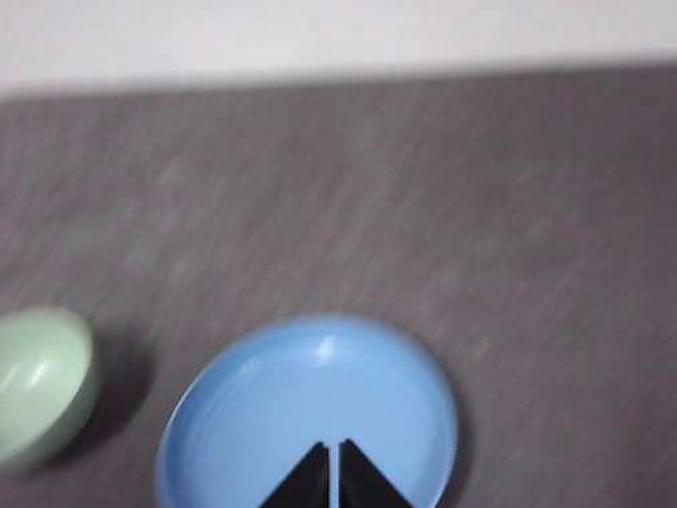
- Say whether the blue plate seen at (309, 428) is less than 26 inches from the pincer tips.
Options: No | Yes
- Yes
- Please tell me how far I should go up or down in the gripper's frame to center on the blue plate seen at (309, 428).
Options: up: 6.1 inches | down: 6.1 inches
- down: 6.1 inches
